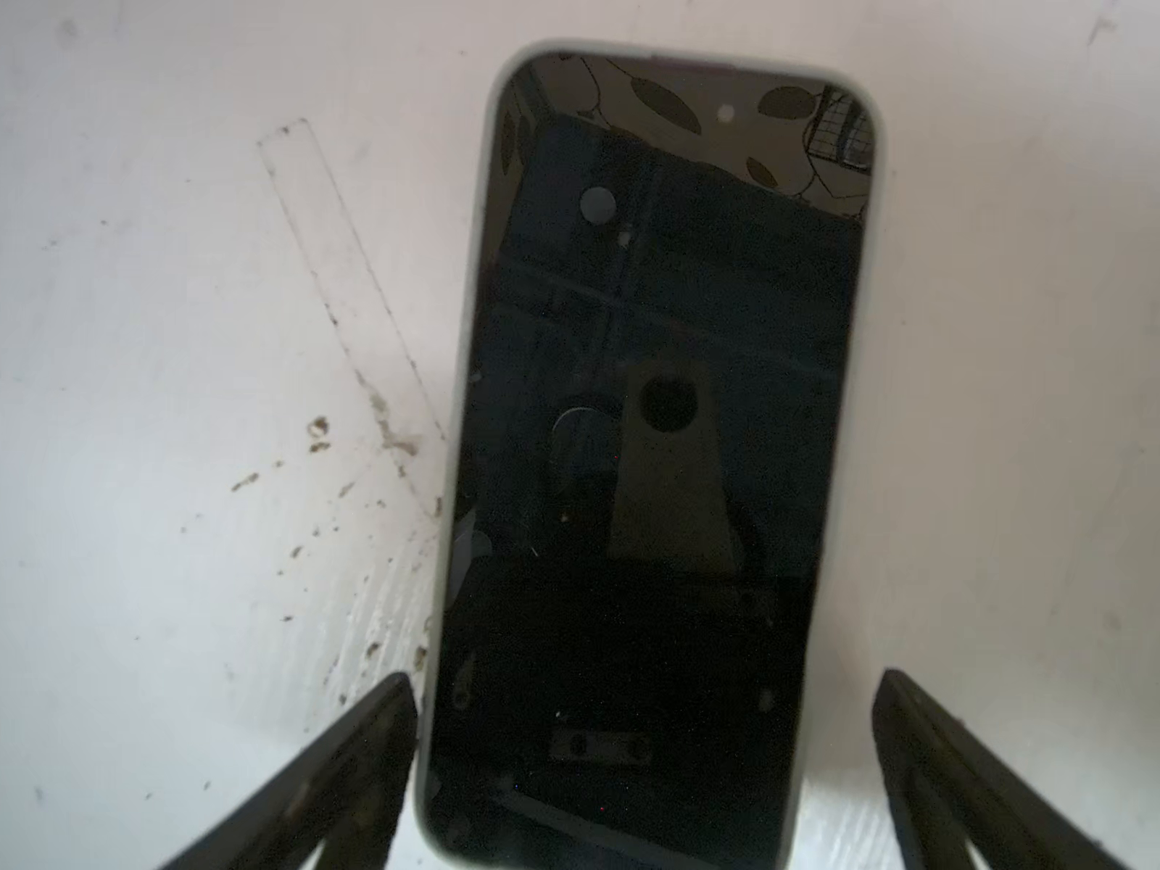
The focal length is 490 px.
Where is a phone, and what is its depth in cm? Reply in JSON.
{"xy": [655, 452], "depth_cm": 9.3}
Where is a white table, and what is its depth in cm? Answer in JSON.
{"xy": [157, 301], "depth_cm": 10.4}
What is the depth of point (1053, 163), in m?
0.099
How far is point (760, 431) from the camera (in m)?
0.092
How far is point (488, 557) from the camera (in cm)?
9.4
